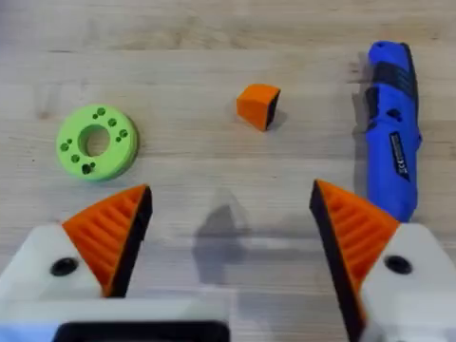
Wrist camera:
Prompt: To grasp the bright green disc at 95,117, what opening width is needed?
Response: Approximately 9.3 cm.

